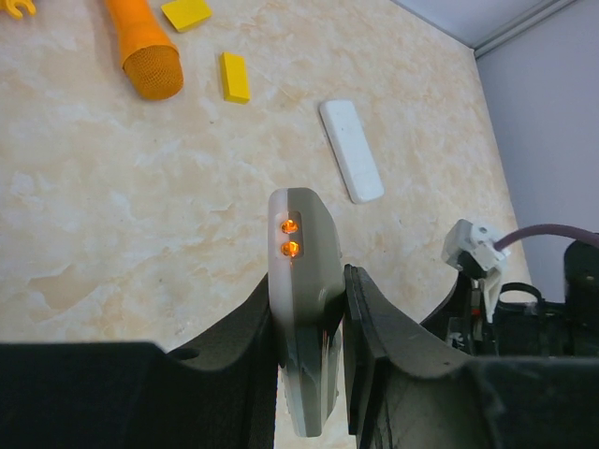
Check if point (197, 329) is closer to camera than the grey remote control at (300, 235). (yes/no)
No
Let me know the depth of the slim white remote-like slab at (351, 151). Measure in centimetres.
50.1 centimetres
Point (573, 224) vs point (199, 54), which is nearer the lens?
Point (199, 54)
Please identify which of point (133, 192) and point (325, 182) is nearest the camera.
Point (133, 192)
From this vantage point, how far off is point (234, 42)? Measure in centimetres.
45.1 centimetres
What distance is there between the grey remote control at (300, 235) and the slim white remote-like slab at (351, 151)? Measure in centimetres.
40.0 centimetres
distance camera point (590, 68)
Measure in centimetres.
74.2 centimetres
